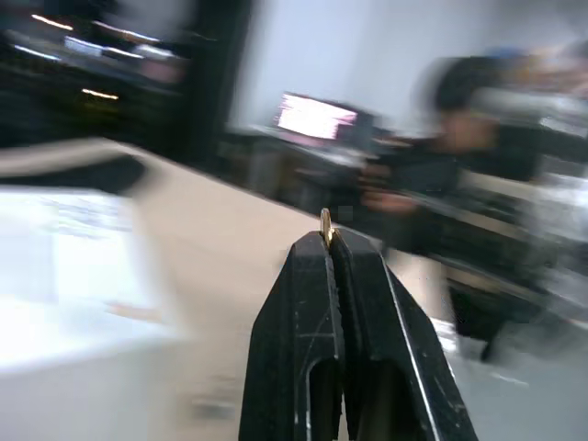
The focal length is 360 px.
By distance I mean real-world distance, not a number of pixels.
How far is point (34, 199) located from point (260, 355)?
0.28m

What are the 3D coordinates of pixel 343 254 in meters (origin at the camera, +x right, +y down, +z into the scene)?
(0.011, 0.007, 0.079)

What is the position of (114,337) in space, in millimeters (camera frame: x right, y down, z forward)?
(-86, 55, 174)

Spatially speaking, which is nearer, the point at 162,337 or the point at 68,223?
the point at 162,337

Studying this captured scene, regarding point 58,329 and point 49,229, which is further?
point 49,229

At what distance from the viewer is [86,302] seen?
0.19 metres

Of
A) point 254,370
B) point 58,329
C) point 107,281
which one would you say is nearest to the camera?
point 254,370

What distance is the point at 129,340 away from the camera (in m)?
0.17

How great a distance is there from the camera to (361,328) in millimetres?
61

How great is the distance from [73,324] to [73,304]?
0.050ft

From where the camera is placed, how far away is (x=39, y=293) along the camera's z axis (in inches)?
7.30

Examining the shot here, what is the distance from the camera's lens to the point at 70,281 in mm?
201

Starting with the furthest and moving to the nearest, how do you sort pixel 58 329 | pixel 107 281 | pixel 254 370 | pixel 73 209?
pixel 73 209 > pixel 107 281 > pixel 58 329 > pixel 254 370

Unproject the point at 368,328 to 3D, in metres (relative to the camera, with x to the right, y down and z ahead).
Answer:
(0.012, 0.017, 0.060)

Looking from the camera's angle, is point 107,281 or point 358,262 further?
point 107,281

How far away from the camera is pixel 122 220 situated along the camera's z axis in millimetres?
273

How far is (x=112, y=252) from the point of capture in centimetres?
23.6

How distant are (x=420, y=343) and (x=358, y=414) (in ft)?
0.05

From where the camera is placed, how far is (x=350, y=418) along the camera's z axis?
63mm

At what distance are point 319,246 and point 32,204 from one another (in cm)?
25.9

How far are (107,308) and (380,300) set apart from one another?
0.17 meters

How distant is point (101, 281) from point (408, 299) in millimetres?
193

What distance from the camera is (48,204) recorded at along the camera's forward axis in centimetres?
26.2
